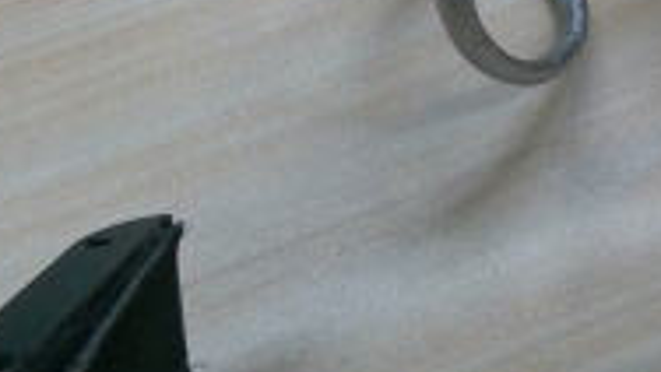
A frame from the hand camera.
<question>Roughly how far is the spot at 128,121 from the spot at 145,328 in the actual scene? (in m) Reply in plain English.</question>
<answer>The spot at 128,121 and the spot at 145,328 sit about 0.064 meters from each other.</answer>
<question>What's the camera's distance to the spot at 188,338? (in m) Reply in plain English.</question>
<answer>Looking through the camera, the spot at 188,338 is about 0.120 meters away.</answer>
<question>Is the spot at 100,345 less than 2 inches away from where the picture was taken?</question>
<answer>No</answer>
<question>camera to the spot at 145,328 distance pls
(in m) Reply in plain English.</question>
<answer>The depth of the spot at 145,328 is 0.082 meters.</answer>
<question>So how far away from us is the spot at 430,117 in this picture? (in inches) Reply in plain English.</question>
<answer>The estimated depth of the spot at 430,117 from the camera is 5.1 inches.</answer>
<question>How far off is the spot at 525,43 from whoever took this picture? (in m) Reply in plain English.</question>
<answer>Seen from the camera, the spot at 525,43 lies at a depth of 0.134 meters.</answer>
